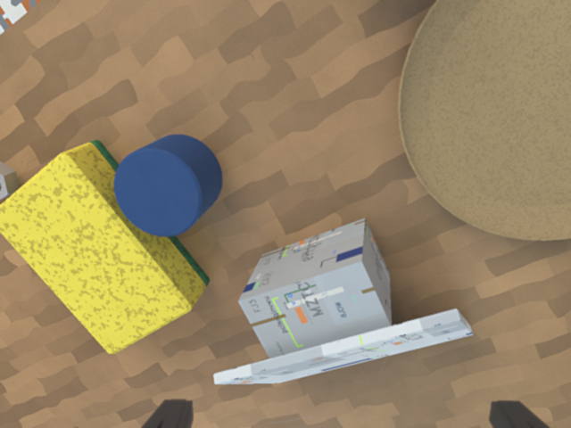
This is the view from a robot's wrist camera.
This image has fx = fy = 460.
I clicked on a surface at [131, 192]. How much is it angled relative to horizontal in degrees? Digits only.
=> 0
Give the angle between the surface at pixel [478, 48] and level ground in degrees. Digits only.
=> 0
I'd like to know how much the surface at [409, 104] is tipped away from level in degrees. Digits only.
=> 29
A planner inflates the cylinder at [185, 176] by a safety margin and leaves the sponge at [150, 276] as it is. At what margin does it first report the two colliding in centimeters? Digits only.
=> 0.5
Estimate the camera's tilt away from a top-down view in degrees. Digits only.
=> 24
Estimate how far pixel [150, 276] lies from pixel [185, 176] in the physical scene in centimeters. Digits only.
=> 6.3
